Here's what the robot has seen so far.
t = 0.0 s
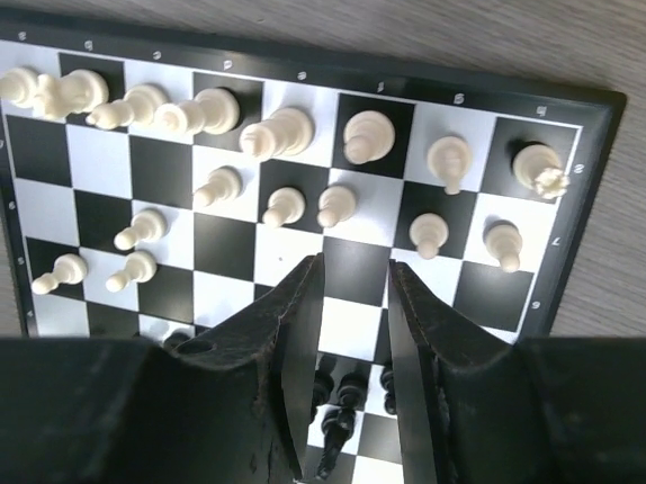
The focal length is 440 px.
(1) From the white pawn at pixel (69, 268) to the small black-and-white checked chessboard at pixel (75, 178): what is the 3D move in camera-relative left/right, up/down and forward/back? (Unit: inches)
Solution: Right 0.4 inches; up 1.7 inches; back 0.4 inches
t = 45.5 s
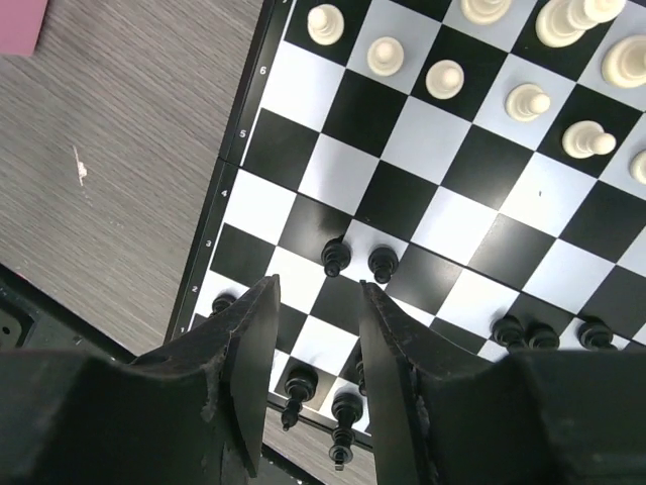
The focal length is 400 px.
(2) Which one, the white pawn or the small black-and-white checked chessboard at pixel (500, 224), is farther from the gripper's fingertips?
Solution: The white pawn
